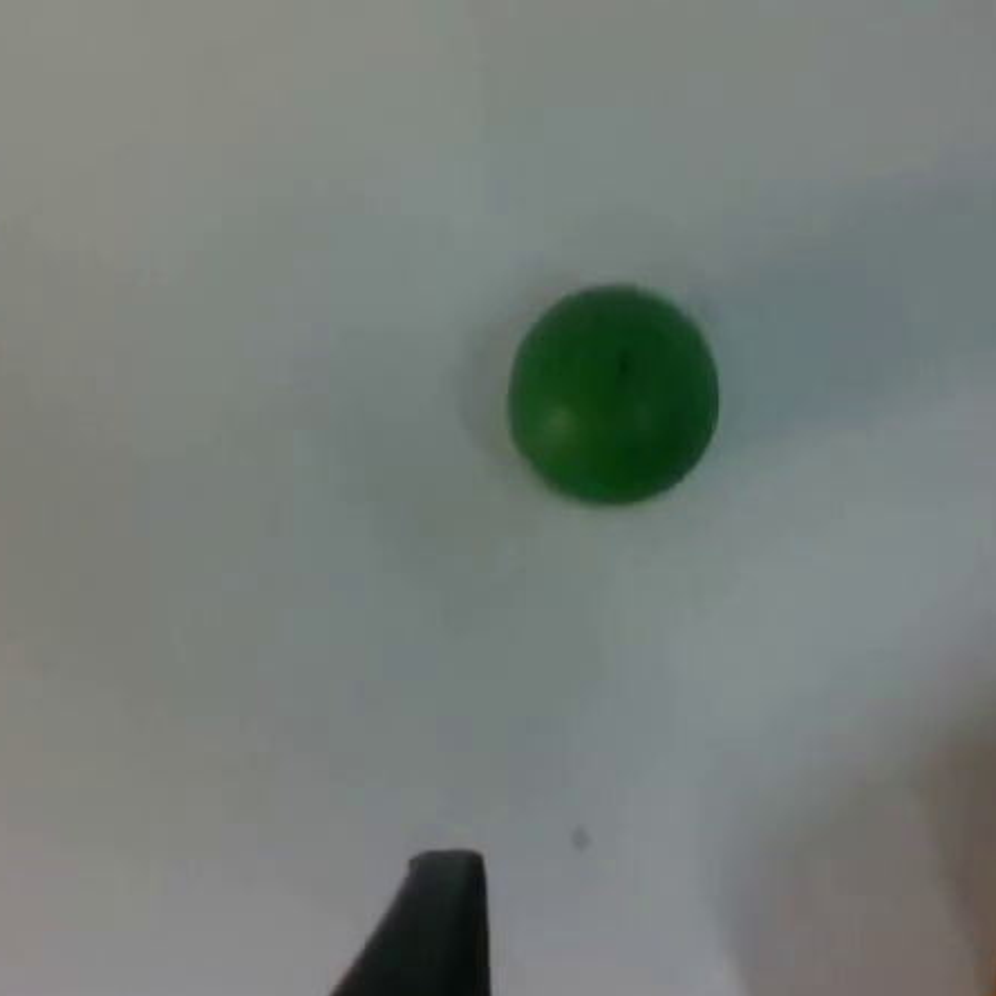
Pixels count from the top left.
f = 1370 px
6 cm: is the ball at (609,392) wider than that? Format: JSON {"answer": false}
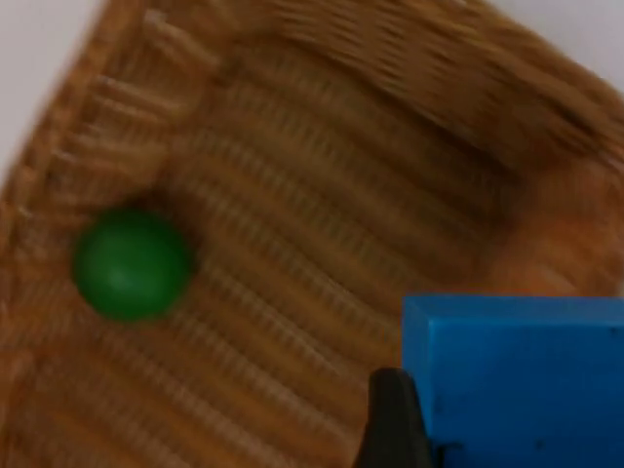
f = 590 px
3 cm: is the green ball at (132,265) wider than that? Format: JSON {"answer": true}
